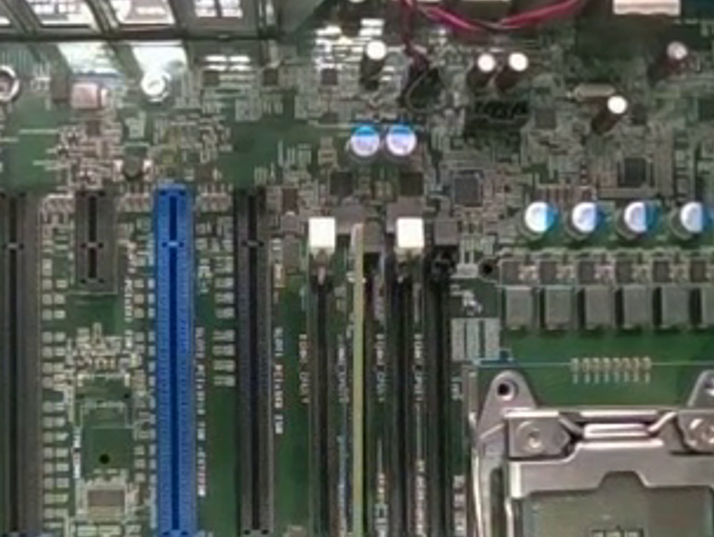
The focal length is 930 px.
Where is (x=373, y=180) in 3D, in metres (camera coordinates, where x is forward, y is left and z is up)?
(0.254, -0.004, 0.023)

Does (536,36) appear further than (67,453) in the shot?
Yes

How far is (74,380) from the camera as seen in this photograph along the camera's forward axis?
0.791 ft

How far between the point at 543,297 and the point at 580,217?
23 mm

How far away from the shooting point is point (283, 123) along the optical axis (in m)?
0.255

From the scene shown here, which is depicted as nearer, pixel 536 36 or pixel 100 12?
pixel 100 12

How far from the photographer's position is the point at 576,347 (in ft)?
0.825

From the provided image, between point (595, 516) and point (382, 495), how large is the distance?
57 millimetres

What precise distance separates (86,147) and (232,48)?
4.8cm

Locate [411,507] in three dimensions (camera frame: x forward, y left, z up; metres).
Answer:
(0.242, -0.014, -0.063)

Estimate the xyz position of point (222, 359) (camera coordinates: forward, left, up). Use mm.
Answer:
(244, 36, -24)

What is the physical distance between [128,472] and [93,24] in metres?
0.118

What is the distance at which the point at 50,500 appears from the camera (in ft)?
0.776

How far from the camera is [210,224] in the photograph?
0.817ft

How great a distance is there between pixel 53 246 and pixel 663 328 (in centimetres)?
16.5

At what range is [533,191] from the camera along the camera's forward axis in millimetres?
257

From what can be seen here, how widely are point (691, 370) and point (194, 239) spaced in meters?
0.138

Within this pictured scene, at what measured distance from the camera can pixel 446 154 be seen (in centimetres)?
25.6

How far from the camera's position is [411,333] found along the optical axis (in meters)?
0.248

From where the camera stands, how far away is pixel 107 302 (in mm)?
245
